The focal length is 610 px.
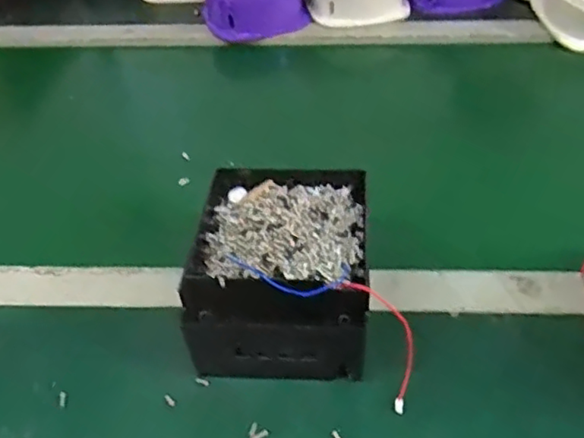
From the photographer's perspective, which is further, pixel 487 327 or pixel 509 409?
pixel 487 327

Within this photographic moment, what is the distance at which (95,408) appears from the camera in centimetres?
40.5

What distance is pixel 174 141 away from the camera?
0.968 metres

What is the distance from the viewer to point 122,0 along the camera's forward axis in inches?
39.82

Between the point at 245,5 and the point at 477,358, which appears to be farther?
the point at 245,5

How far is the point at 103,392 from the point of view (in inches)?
16.25

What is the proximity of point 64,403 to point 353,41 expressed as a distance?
1.849 ft

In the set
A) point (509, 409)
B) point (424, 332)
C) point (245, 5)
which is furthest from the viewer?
point (245, 5)

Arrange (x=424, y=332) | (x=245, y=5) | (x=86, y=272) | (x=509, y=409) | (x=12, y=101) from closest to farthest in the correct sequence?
(x=509, y=409) → (x=424, y=332) → (x=86, y=272) → (x=245, y=5) → (x=12, y=101)

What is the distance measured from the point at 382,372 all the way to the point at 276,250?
4.28 inches

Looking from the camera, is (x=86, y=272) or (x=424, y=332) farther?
(x=86, y=272)

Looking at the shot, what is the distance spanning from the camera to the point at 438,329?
17.06 inches

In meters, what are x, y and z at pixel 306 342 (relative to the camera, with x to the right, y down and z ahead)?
(0.010, 0.080, 0.397)

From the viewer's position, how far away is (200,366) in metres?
0.407

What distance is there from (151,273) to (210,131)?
1.639 ft

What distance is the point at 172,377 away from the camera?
41.7cm

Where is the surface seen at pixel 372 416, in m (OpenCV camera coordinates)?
(0.051, 0.125, 0.391)

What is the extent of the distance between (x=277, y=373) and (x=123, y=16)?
31.63 inches

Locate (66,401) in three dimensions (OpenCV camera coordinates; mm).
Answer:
(-147, 119, 410)

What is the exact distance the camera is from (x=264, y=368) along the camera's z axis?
0.409 meters

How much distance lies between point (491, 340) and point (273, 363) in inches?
6.09

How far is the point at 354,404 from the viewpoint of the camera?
39.7 cm

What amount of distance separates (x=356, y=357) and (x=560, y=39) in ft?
1.905
